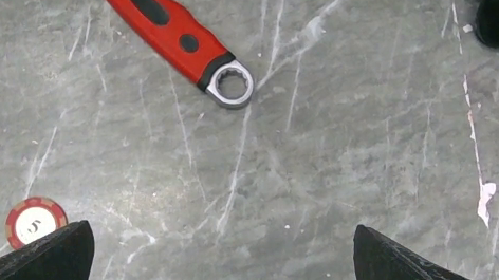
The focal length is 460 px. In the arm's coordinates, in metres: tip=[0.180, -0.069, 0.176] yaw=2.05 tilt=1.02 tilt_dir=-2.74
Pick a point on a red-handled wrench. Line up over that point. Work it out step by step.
Red-handled wrench: at (163, 25)
Where the gripper would land: (202, 238)
Offset right in the picture ≈ -0.030 m
Offset up in the picture ≈ 0.144 m
Picture right, in the arm's axes = (cos(yaw), sin(yaw)) = (cos(2.05), sin(2.05)) = (-0.461, 0.887)
Picture up, in the arm's axes = (-sin(yaw), cos(yaw)) = (-0.887, -0.461)
Move = offset right × picture right + offset up × picture up = -0.030 × (-0.461, 0.887) + 0.144 × (-0.887, -0.461) = (-0.114, -0.093) m
Goal = tip + move = (0.180, -0.069) + (-0.114, -0.093) = (0.066, -0.162) m
Length of the move = √((-0.114)² + (-0.093)²) = 0.147 m
Lined up already (within 0.02 m)? 0.147 ≥ 0.02, so no
